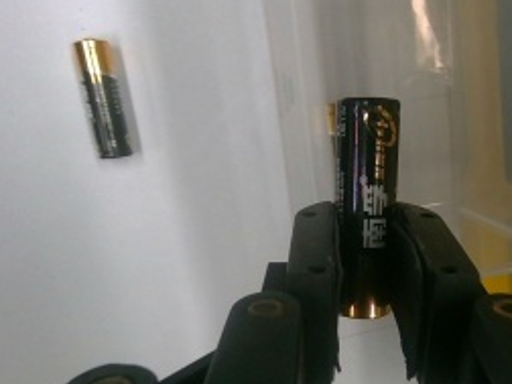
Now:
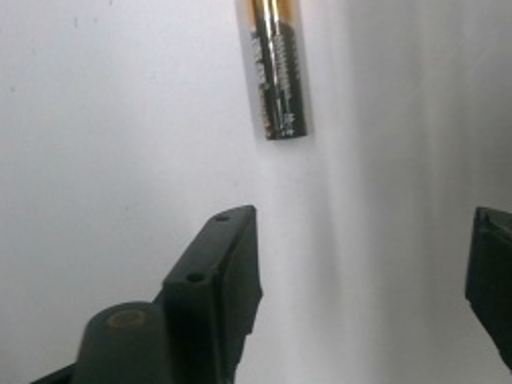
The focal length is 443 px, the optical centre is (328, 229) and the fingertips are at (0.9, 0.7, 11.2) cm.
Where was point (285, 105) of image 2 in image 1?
[109, 134]
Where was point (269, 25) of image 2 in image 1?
[92, 76]
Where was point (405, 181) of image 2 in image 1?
[217, 188]
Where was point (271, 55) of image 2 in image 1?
[95, 98]
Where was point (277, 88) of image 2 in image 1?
[102, 121]
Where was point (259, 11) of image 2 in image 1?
[84, 66]
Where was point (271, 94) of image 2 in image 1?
[98, 125]
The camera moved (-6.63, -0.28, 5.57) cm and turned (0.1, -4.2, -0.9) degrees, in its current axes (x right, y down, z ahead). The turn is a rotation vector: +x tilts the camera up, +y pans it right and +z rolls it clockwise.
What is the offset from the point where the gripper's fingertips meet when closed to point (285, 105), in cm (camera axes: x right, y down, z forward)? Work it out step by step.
Same point in image 1: (109, 134)
Lens distortion: small
Without the rotation = (109, 134) rotated by (-0.1, 4.2, 0.9) degrees = (150, 135)
Parallax in x = 150 - 285 = -135 px
Pixels from centre = 150 - 328 = -178 px
Depth = (focal length * move right - pixels from centre * move ahead) / parallax = (443 * (-6.63) - (-178) * 5.57) / (-135) = (-2937.09 - (-991.46)) / (-135) = -1945.63 / (-135) = 14.4 cm
Right of the camera = (x - centre x) * depth / focal length = (285 - 328) * 14.4 / 443 = -1.4 cm
Down from the camera = (y - centre y) * depth / focal length = (105 - 229) * 14.4 / 443 = -4.0 cm
From the fingertips = (right, down, depth) - fingertips = (-1.4, -4.0, 14.4) - (0.9, 0.7, 11.2) = (-2.3, -4.7, 3.2) cm
Between the fingers? no
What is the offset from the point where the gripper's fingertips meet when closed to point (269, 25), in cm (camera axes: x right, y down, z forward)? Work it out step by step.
Same point in image 1: (92, 76)
Lens distortion: small
Without the rotation = (92, 76) rotated by (-0.1, 4.2, 0.9) degrees = (135, 79)
Parallax in x = 135 - 269 = -134 px
Pixels from centre = 135 - 328 = -193 px
Depth = (focal length * move right - pixels from centre * move ahead) / parallax = (443 * (-6.63) - (-193) * 5.57) / (-134) = (-2937.09 - (-1075.01)) / (-134) = -1862.08 / (-134) = 13.9 cm
Right of the camera = (x - centre x) * depth / focal length = (269 - 328) * 13.9 / 443 = -1.9 cm
Down from the camera = (y - centre y) * depth / focal length = (25 - 229) * 13.9 / 443 = -6.4 cm
From the fingertips = (right, down, depth) - fingertips = (-1.9, -6.4, 13.9) - (0.9, 0.7, 11.2) = (-2.8, -7.1, 2.7) cm
Between the fingers? no
